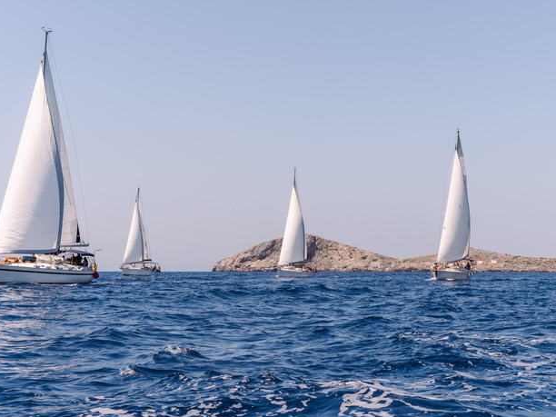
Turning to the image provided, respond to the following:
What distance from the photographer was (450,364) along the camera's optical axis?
13861 mm

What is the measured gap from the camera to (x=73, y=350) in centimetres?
1558

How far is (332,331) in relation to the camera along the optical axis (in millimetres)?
20267

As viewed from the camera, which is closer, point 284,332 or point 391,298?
point 284,332

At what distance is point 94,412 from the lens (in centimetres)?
952

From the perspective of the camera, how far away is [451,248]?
235 ft

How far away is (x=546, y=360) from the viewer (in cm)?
1470

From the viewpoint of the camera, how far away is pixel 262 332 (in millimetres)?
20269

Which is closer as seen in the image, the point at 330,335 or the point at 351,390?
the point at 351,390

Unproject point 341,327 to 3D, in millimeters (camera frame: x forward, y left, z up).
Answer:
(21454, -2762, -5204)

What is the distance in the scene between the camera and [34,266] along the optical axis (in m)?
44.1

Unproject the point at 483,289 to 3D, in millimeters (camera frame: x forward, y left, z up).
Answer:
(55324, -23250, -9147)

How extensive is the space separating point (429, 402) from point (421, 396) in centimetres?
50

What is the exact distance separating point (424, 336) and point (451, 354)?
3.61 m

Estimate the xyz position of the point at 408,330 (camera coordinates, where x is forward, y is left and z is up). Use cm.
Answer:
(2036, -541, -506)

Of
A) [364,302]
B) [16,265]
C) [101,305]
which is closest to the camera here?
[101,305]

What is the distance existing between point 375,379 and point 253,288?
46.1 metres

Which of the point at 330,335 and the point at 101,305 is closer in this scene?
the point at 330,335

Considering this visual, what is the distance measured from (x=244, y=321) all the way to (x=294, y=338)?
592 cm

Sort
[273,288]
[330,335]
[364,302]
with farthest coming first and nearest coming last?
[273,288]
[364,302]
[330,335]

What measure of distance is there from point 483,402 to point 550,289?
53.9 metres

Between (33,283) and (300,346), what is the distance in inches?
1409

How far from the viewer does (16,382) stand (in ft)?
37.5
